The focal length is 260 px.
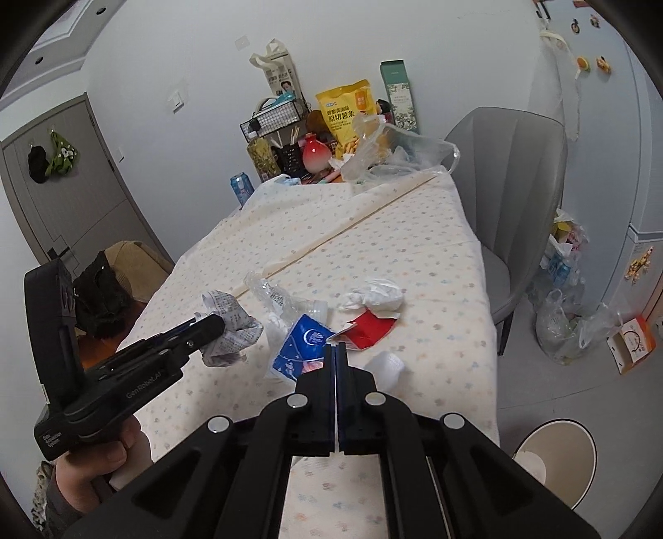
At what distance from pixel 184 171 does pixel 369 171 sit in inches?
49.61

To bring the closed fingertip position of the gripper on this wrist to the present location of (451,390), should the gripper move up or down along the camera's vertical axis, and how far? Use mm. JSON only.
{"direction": "down", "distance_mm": 64}

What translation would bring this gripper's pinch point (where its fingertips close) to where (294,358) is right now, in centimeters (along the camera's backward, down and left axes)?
(-12.3, 4.0, 3.9)

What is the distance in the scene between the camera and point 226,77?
2.644 ft

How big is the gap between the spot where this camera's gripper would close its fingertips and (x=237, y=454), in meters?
0.074

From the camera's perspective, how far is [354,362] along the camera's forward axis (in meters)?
0.266

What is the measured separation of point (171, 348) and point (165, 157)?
5.164 feet

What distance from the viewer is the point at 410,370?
0.780 ft

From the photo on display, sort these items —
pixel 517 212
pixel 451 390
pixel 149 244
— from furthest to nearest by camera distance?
pixel 149 244
pixel 517 212
pixel 451 390

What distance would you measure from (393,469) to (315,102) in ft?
3.764

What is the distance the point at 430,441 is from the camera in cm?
6.6

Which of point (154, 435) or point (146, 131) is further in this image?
point (146, 131)

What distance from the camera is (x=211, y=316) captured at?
0.192 metres

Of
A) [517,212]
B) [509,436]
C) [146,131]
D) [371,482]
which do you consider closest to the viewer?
[371,482]

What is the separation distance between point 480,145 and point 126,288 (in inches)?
48.66

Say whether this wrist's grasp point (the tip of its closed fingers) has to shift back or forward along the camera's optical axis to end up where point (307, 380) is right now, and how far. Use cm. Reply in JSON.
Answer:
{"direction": "back", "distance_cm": 3.3}

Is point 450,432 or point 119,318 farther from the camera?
point 119,318

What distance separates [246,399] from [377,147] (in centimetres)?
46.9

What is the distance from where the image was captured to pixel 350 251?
422mm

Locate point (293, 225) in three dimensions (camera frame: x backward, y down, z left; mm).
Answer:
(-513, -121, 78)

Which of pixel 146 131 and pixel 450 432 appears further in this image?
pixel 146 131

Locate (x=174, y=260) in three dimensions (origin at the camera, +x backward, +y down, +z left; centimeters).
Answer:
(-177.4, -19.3, 127.1)

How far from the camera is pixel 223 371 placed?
0.308 meters

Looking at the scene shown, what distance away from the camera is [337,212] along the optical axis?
1.599 feet

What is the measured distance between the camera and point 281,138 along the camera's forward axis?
0.878 m

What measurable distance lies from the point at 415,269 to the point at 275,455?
12.70 inches

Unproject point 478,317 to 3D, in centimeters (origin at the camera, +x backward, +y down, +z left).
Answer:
(-25.4, 3.7, -16.7)
